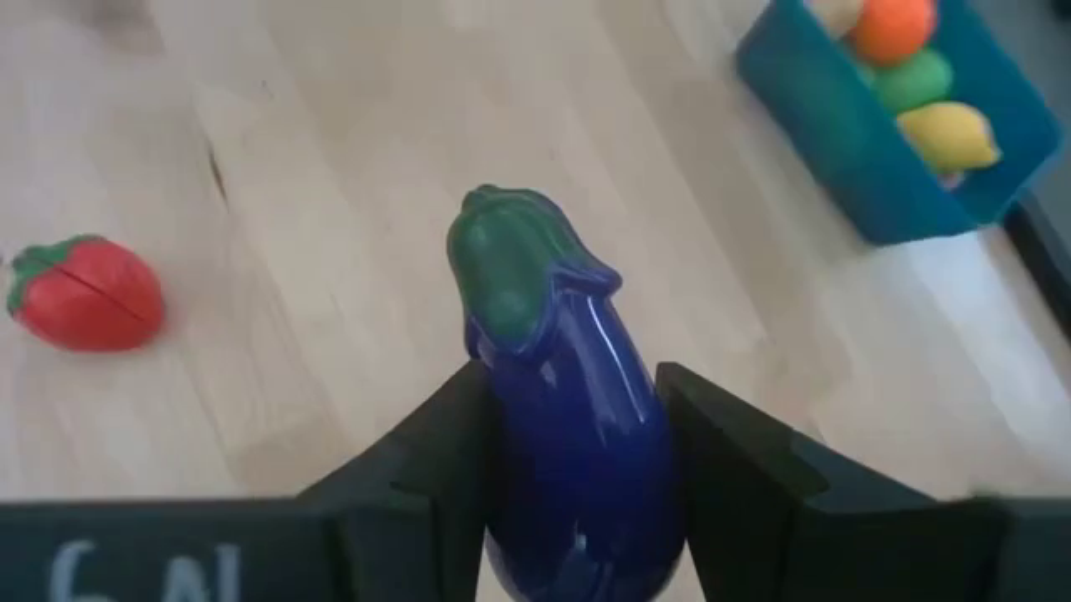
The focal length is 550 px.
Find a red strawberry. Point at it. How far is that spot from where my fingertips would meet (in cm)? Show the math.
Where the fingertips would meet: at (586, 391), depth ≈ 10.9 cm
Red strawberry: at (84, 298), depth ≈ 19.4 cm
Ahead = object depth − fingertip depth = 19.4 − 10.9 = 8.5 cm
Right of the fingertips ≈ -17.2 cm
Down from the fingertips ≈ -1.9 cm
Straight-line distance = √(ahead² + right² + down²) = √(8.5² + (-17.2)² + (-1.9)²) = 19.3 cm
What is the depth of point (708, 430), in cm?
8.0
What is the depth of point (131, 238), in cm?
23.7
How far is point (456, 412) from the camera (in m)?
0.077
